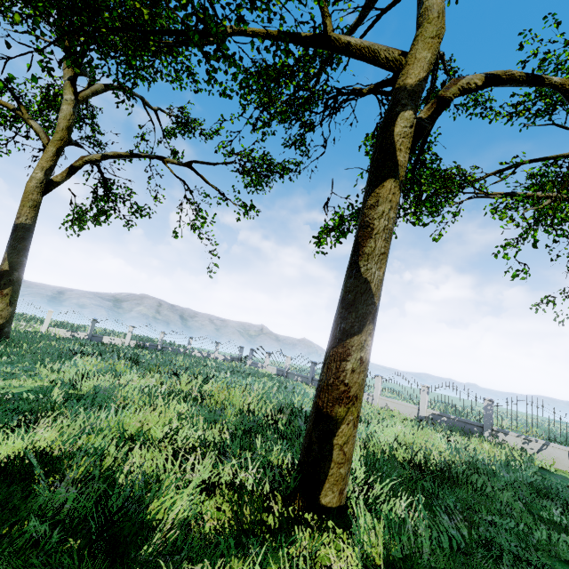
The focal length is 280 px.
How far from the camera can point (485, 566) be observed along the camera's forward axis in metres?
4.03

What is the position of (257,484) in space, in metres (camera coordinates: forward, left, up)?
(4.80, 0.46, -3.37)

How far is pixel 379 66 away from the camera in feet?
24.2

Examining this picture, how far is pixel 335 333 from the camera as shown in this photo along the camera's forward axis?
17.4ft

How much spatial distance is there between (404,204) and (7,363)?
814 inches

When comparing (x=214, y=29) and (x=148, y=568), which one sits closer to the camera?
(x=148, y=568)

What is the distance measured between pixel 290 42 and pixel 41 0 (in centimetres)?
753

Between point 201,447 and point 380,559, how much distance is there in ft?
12.0

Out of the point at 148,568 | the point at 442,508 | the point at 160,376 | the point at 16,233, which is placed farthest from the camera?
the point at 16,233

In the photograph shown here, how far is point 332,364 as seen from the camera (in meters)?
5.17

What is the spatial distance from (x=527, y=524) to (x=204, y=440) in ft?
22.9

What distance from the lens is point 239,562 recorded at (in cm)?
336

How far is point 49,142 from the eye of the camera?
55.9 ft

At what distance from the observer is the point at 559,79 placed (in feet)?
26.3

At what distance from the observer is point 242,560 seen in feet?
11.1

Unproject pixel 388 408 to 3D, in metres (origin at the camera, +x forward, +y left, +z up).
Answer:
(18.59, -6.83, -8.11)

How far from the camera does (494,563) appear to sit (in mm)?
4453

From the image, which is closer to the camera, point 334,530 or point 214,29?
point 334,530

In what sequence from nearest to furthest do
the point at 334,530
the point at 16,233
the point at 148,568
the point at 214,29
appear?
the point at 148,568
the point at 334,530
the point at 214,29
the point at 16,233

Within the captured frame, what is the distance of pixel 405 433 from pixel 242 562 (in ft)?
33.5

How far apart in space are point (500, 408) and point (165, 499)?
74.5 m

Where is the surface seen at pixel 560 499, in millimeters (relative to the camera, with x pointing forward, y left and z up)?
(7934, -7698, -5987)

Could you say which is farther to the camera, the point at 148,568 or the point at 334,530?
the point at 334,530
